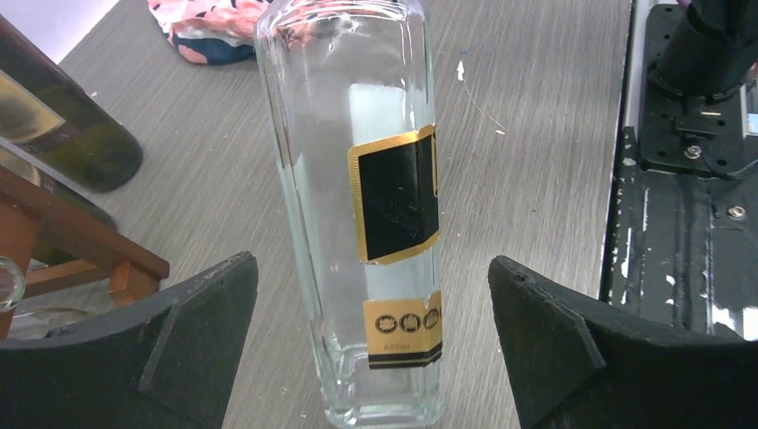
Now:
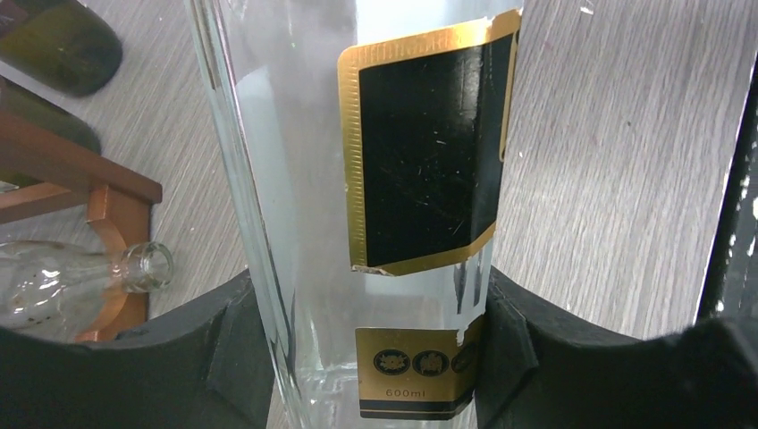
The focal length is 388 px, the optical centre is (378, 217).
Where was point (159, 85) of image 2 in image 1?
[172, 182]
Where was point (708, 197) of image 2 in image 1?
[592, 263]
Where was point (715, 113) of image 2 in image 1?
[591, 203]
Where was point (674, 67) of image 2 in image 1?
[561, 171]
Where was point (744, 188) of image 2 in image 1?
[614, 255]
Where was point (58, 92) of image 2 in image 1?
[85, 188]
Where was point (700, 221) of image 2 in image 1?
[588, 280]
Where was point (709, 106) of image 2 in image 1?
[586, 198]
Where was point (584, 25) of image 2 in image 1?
[499, 142]
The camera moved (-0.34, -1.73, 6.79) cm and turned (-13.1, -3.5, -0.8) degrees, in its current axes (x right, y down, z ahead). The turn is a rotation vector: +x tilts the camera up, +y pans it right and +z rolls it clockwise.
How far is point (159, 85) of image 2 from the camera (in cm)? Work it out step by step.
Same point in image 1: (172, 182)
Lens distortion: small
Corrected for the turn = (172, 182) rotated by (13.1, 3.5, 0.8) degrees = (194, 89)
Shift in x = 194 - 159 = 35 px
Pixels from centre = 194 - 378 = -184 px
Depth = (focal length * move right - pixels from centre * move ahead) / shift = (388 * (-0.34) - (-184) * 6.79) / 35 = (-131.92 - (-1249.36)) / 35 = 1117.44 / 35 = 31.9 cm
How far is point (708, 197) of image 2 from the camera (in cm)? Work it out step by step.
Same point in image 1: (592, 263)
Lens distortion: small
Corrected for the turn = (592, 263) rotated by (13.1, 3.5, 0.8) degrees = (624, 177)
Shift in x = 624 - 708 = -84 px
Pixels from centre = 624 - 378 = 246 px
Depth = (focal length * move right - pixels from centre * move ahead) / shift = (388 * (-0.34) - 246 * 6.79) / (-84) = (-131.92 - 1670.34) / (-84) = -1802.26 / (-84) = 21.5 cm
